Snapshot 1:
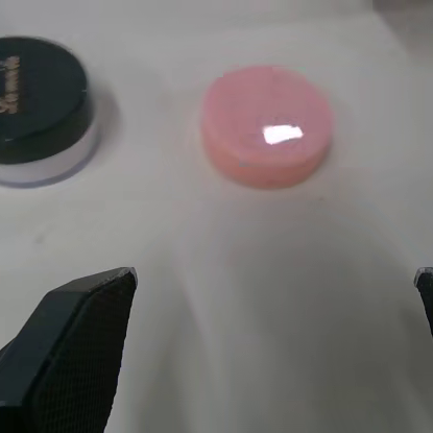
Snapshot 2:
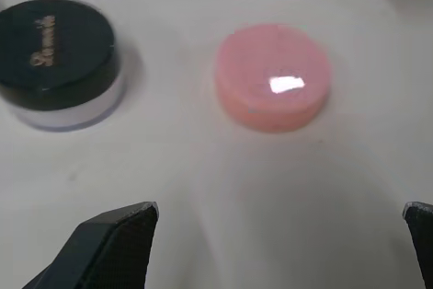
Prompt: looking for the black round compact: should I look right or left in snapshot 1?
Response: left

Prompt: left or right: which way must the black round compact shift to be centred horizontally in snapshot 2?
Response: right

